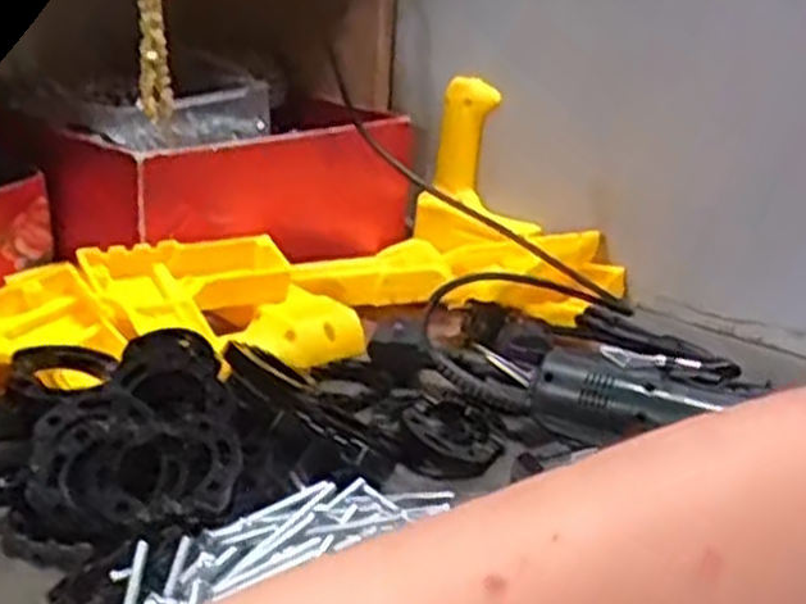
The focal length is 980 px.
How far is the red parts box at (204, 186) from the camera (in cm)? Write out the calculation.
Edge pixels: (50, 200), (413, 162)
Physical size ~ 27.7 cm
Size in pixels = sqrt((413 - 50)**2 + (200 - 162)**2) = 365 px
Distance from the camera = focal length * physical size / size in pixels = 980 * 27.7 / 365 = 74.4 cm
